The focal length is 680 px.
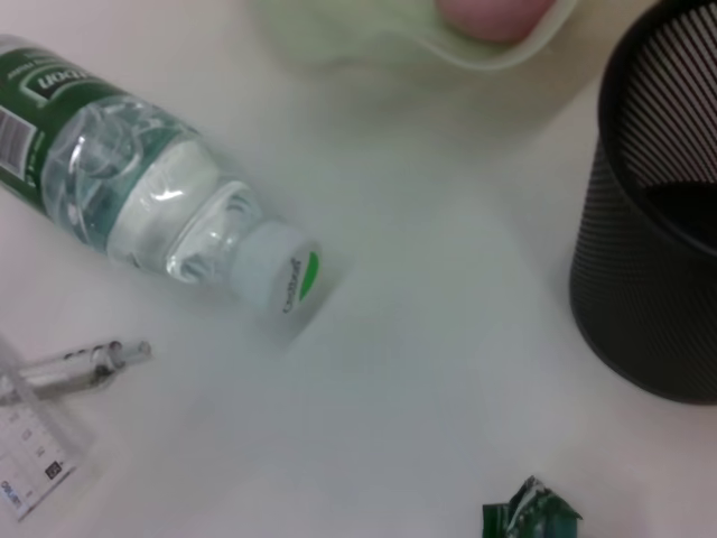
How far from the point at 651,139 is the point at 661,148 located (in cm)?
1.0

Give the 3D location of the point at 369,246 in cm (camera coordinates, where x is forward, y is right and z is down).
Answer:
(27.0, 0.1, -1.0)

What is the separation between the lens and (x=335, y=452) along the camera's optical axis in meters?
0.24

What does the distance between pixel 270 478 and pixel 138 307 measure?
91mm

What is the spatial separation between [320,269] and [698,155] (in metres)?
0.14

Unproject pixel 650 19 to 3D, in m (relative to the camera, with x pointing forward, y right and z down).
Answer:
(0.168, 0.070, -0.062)

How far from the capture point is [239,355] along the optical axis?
0.26 m

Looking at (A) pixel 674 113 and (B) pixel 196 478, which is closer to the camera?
(A) pixel 674 113

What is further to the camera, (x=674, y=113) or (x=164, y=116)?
(x=164, y=116)

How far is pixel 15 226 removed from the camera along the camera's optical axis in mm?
307

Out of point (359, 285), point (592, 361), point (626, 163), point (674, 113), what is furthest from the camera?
point (359, 285)

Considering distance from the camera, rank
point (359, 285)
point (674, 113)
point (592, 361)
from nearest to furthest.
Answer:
point (674, 113)
point (592, 361)
point (359, 285)

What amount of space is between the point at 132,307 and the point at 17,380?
52 millimetres

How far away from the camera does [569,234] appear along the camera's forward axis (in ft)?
0.84

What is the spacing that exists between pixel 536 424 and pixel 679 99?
0.11 meters

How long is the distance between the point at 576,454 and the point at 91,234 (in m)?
0.18

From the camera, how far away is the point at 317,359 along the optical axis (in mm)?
255

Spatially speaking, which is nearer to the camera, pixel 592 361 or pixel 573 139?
pixel 592 361

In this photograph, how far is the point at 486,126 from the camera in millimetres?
282

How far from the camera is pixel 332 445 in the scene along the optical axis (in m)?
0.24

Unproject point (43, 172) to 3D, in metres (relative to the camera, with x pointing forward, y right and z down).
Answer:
(0.246, -0.116, -0.035)

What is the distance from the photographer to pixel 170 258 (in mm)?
240

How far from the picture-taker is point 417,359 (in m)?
0.25
